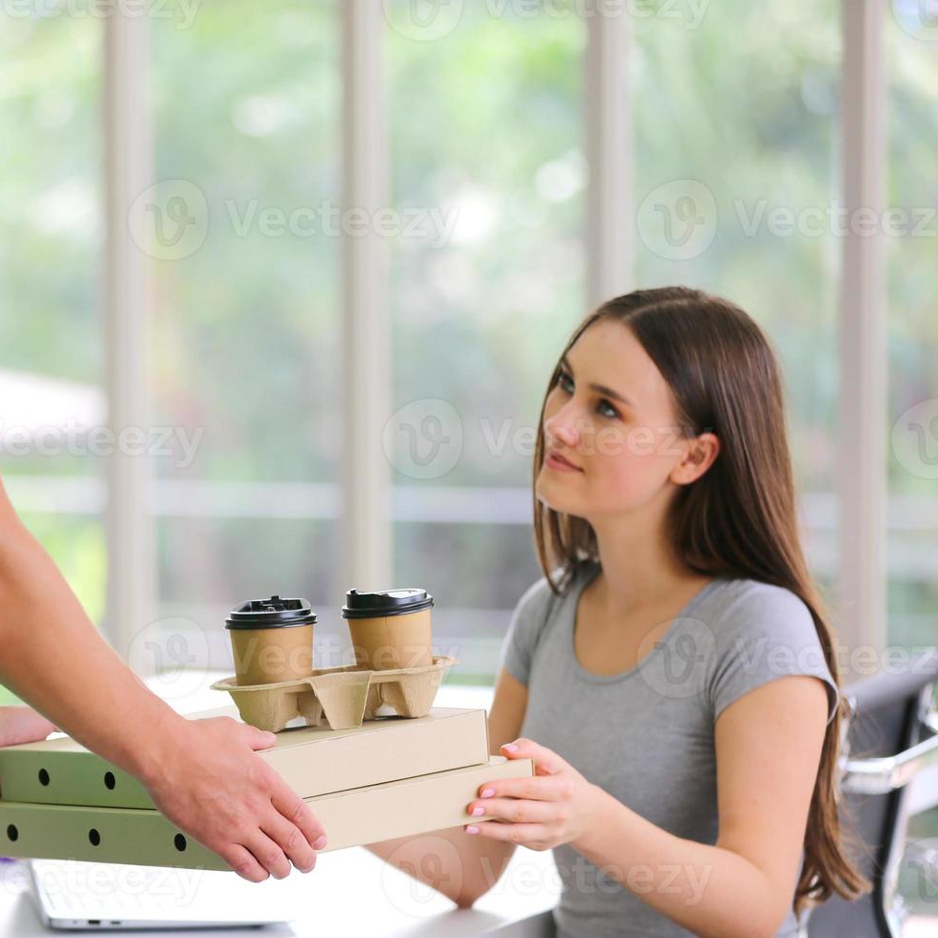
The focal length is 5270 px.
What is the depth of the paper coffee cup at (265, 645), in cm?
442.3
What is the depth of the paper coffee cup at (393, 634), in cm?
444.1
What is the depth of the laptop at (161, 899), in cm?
464.9
